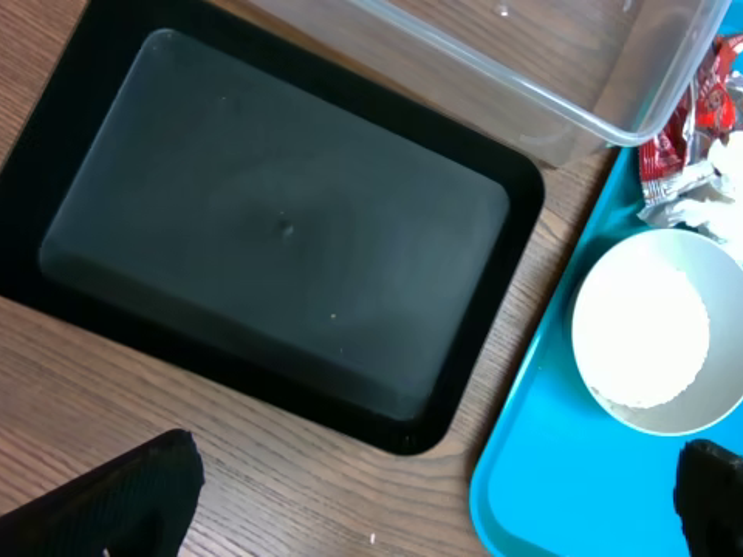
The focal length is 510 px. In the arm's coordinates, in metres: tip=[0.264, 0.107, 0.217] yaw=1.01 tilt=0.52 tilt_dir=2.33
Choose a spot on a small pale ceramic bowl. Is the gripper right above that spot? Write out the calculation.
Small pale ceramic bowl: at (677, 248)
Going straight down, the gripper lands at: (388, 350)
Offset right in the picture: about 0.177 m
Offset up in the picture: about 0.065 m
Picture right, in the arm's axes = (cos(yaw), sin(yaw)) = (cos(1.01), sin(1.01)) = (0.532, 0.847)
Picture up, in the arm's axes = (-sin(yaw), cos(yaw)) = (-0.847, 0.532)
Move = offset right * picture right + offset up * picture up = 0.177 * (0.532, 0.847) + 0.065 * (-0.847, 0.532) = (0.039, 0.184) m
Goal = tip + move = (0.264, 0.107) + (0.039, 0.184) = (0.303, 0.291) m
Length of the move = sqrt(0.039^2 + 0.184^2) = 0.188 m
Lined up (within 0.02 m)? 0.188 >= 0.02, so no
